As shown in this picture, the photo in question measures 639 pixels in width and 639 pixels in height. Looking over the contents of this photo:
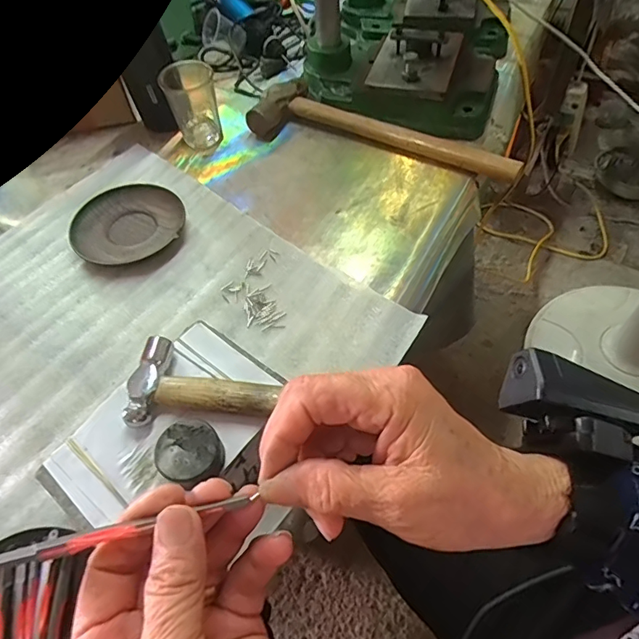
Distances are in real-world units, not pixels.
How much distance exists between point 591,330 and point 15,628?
3.384 ft

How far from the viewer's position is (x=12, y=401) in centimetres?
39.6

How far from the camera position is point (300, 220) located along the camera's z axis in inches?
20.10

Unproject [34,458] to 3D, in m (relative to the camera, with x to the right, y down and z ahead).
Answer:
(-0.218, 0.106, 0.369)

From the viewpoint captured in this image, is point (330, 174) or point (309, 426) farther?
point (330, 174)

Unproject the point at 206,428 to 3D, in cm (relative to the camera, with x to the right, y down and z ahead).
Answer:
(-6.8, 6.6, 29.1)

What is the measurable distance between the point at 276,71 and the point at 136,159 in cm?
27.3

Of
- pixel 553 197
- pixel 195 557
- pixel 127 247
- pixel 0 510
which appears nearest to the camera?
pixel 195 557

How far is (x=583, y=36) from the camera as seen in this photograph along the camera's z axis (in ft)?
3.33

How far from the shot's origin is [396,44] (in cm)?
62.0

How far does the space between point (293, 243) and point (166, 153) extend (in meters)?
0.24

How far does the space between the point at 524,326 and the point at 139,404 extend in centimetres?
97.3

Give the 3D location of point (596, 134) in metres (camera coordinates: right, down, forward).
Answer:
(0.858, -0.572, 1.496)

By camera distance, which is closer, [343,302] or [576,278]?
[343,302]

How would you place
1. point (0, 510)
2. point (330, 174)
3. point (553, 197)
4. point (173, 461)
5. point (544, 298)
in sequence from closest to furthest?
point (173, 461)
point (0, 510)
point (330, 174)
point (544, 298)
point (553, 197)

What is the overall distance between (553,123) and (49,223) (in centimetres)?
108.6

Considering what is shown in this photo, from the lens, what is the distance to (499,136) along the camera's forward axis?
62.5 centimetres

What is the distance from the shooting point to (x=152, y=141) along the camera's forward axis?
612mm

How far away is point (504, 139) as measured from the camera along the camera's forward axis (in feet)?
2.06

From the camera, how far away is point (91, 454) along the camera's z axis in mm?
306

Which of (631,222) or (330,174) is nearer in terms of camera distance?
(330,174)

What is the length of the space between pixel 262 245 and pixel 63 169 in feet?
0.98

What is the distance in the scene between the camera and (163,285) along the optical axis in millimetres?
464
